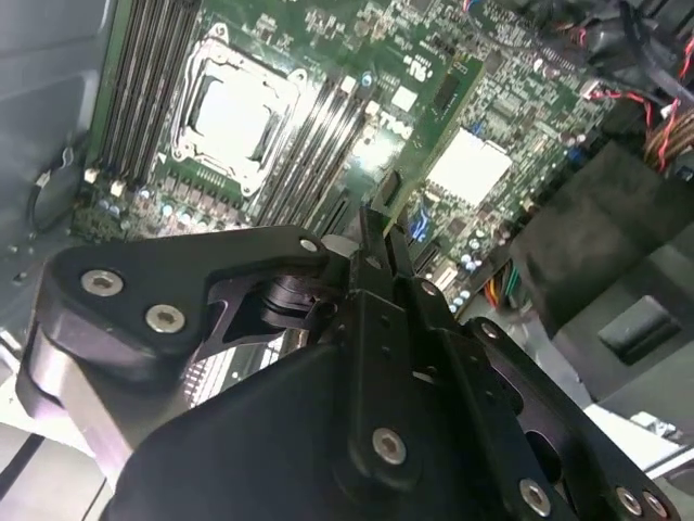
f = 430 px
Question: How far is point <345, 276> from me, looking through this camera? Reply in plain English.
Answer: That's 13.0cm.

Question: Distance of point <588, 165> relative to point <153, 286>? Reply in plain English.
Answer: ~27.7cm

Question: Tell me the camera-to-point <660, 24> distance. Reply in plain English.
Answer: Around 18.8cm.

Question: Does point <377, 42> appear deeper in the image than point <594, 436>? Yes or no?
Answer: Yes

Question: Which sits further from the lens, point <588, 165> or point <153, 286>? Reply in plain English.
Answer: I think point <588, 165>.

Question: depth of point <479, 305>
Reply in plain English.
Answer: About 35.6cm.

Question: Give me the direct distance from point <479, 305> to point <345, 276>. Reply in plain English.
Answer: I'd say 25.4cm.

